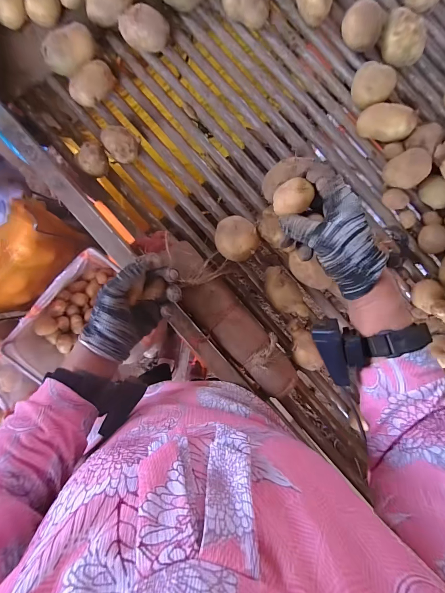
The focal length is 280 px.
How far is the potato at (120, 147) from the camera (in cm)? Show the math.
Opposite edges: (101, 142), (139, 143)
Physical size ≈ 5.9 cm
Apparent size = √((139 − 101)² + (143 − 142)²) = 38 px
Depth = focal length × physical size ÷ apparent size = 280 × 5.9 ÷ 38 = 43.5 cm
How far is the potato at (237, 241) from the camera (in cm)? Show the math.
Opposite edges: (237, 215), (237, 262)
Physical size ≈ 7.3 cm
Apparent size = 262 − 215 = 47 px
Depth = focal length × physical size ÷ apparent size = 280 × 7.3 ÷ 47 = 43.5 cm
